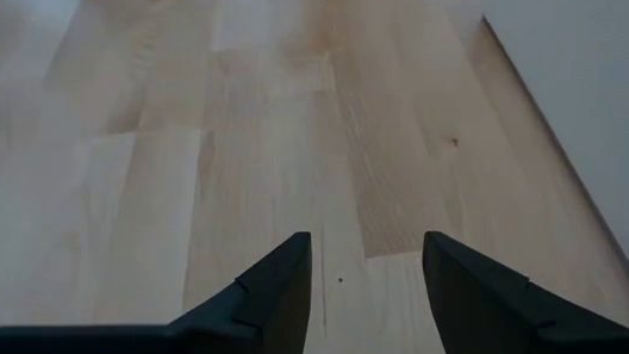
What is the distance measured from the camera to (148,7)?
1.118 feet

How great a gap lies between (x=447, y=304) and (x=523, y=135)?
157 millimetres

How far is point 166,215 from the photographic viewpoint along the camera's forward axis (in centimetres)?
21.0

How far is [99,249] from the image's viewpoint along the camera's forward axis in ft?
0.664

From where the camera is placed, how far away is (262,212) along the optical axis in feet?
0.662

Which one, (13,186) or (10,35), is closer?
(13,186)

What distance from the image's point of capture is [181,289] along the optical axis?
183mm

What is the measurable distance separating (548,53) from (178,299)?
0.226 metres

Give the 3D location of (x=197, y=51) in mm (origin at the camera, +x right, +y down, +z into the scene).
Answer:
(-88, -94, 294)

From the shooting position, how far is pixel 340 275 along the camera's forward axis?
6.94 inches

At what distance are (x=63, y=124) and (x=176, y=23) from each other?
12.0cm

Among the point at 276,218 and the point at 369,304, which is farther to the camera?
the point at 276,218

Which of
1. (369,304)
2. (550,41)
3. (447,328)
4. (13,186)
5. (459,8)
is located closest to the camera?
(447,328)

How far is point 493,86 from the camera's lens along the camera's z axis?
9.12 inches

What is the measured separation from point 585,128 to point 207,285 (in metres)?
0.196

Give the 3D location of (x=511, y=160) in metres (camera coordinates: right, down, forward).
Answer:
(0.104, -0.009, 0.200)

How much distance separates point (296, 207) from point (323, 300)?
0.168 ft

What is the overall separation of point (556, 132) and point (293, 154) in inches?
5.67

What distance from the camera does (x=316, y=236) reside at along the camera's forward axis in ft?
0.622

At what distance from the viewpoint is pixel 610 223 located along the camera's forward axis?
16.9 centimetres

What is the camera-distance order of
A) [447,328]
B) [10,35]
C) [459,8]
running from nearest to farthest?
1. [447,328]
2. [459,8]
3. [10,35]

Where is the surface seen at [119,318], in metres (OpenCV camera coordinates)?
(-0.089, 0.065, 0.179)

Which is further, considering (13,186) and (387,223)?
(13,186)
